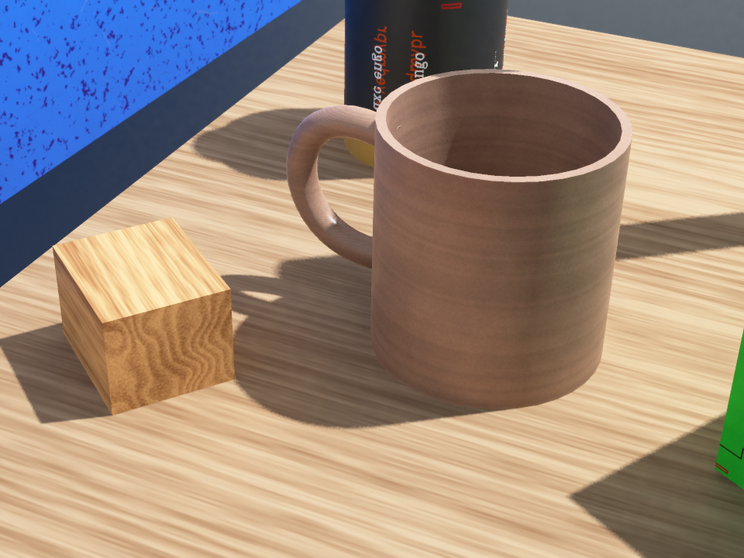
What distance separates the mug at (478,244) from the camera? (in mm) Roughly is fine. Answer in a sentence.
The camera sees the mug at (478,244) at a depth of 362 mm.
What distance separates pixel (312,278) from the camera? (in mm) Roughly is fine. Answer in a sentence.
The camera sees pixel (312,278) at a depth of 449 mm.
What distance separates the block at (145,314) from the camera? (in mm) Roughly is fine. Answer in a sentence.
The camera sees the block at (145,314) at a depth of 373 mm.
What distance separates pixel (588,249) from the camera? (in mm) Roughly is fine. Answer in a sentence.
The camera sees pixel (588,249) at a depth of 371 mm.
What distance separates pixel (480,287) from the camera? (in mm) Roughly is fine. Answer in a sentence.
The camera sees pixel (480,287) at a depth of 369 mm.
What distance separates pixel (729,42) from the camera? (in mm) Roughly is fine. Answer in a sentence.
The camera sees pixel (729,42) at a depth of 635 mm.
